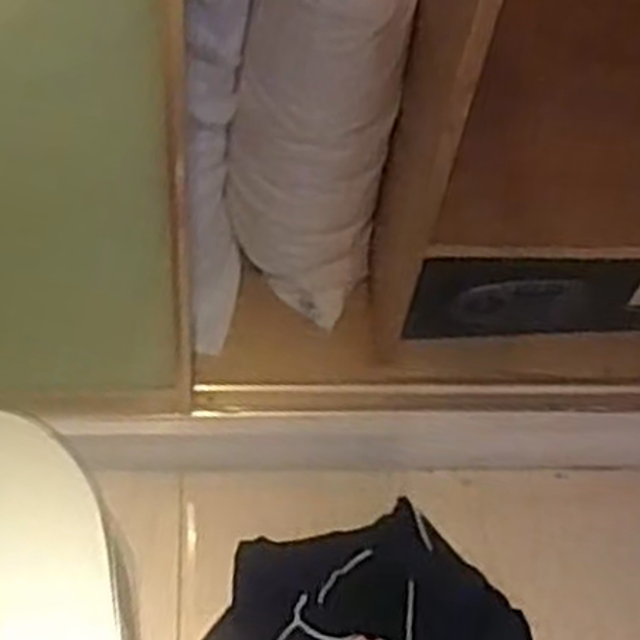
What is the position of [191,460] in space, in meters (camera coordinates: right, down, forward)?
(-0.180, 0.196, 1.502)

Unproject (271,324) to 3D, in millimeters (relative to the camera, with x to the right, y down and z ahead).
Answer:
(-72, 7, 1563)

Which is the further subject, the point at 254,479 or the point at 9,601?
the point at 254,479

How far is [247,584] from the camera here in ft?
4.886

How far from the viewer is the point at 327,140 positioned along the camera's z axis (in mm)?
1275

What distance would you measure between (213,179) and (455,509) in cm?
58.1

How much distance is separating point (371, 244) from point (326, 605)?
0.504 meters

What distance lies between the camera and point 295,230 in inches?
56.66

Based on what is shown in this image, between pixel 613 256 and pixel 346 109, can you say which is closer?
pixel 346 109

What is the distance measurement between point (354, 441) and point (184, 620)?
0.338m

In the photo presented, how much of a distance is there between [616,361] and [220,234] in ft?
1.940

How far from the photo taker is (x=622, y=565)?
1.528 metres

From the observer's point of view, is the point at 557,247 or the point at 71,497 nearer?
the point at 71,497

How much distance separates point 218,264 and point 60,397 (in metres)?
0.290

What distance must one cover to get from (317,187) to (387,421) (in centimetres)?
37.8

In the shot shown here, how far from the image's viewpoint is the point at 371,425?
1547 millimetres

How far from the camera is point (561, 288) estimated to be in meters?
1.505

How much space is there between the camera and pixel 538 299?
1509 millimetres

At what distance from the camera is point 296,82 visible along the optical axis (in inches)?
47.59

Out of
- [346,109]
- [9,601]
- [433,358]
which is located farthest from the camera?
[433,358]

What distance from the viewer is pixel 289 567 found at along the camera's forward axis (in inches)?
58.86

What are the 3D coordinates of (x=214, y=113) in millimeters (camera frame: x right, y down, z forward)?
(-127, -249, 1266)

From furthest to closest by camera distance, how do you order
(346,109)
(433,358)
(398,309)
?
(433,358)
(398,309)
(346,109)
